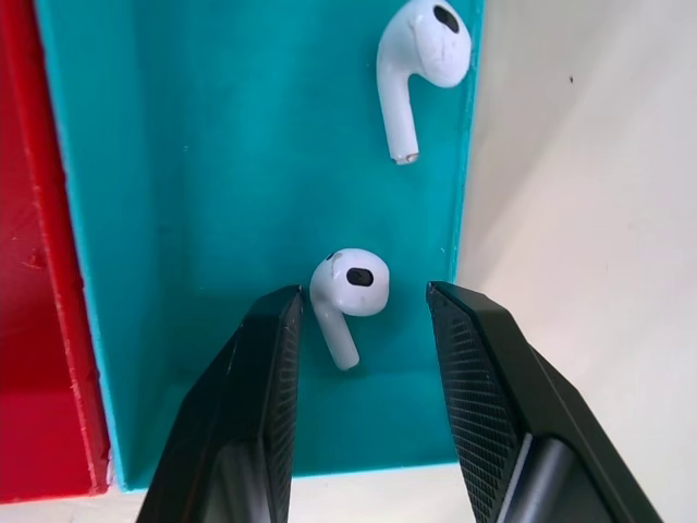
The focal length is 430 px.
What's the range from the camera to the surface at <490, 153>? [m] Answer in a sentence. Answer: The range from the camera to the surface at <490, 153> is 0.115 metres.
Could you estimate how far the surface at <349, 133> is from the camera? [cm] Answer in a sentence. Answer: In this image, the depth of the surface at <349, 133> is roughly 10.2 centimetres.
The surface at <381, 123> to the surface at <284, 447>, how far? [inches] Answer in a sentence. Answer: The actual distance between the surface at <381, 123> and the surface at <284, 447> is close to 2.9 inches.
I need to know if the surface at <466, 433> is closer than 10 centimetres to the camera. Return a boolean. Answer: True
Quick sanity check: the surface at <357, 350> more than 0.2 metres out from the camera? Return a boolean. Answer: False
